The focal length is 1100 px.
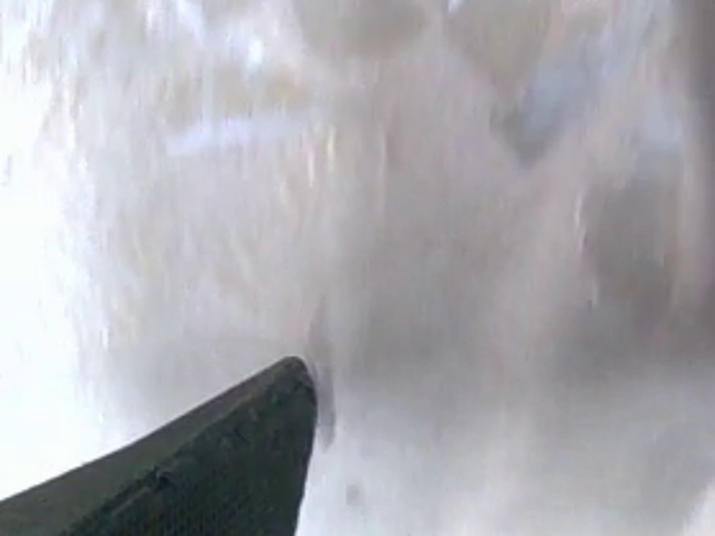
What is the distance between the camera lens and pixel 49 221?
15.5cm

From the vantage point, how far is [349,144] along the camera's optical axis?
14.8cm

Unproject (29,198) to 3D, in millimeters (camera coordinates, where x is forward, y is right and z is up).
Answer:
(154, -40, 9)

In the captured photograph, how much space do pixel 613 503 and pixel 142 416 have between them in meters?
0.068

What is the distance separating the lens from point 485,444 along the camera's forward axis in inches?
6.37

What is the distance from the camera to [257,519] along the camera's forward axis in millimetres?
136

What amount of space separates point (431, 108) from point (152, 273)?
0.043 metres

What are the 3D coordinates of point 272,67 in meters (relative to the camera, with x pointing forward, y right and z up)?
(0.145, -0.010, 0.025)

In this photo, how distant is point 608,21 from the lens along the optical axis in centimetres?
13.9

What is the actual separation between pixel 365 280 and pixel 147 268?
2.8 centimetres

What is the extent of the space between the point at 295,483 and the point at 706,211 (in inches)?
2.55

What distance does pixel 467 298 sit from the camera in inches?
6.06

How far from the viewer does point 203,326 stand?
0.158 m

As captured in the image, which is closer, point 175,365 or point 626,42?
point 626,42

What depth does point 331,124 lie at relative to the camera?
0.482 feet

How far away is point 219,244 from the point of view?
154 millimetres

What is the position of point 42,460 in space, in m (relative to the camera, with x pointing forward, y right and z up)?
(0.167, -0.041, -0.026)

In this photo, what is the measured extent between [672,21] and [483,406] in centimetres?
6.0
